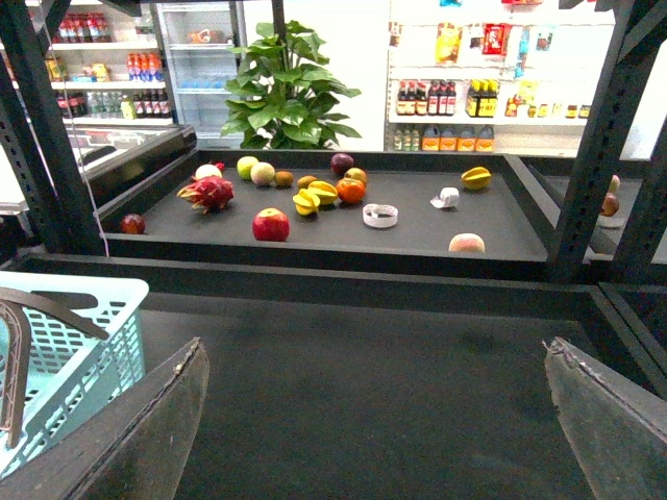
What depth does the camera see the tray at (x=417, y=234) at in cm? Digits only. 106.9
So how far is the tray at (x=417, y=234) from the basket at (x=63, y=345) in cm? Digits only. 79.1
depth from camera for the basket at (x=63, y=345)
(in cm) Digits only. 60.2
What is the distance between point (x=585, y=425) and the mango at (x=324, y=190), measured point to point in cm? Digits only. 117.5
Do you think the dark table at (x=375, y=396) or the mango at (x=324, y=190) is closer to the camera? dark table
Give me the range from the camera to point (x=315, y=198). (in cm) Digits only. 120.0
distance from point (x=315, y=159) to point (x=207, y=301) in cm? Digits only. 81.9
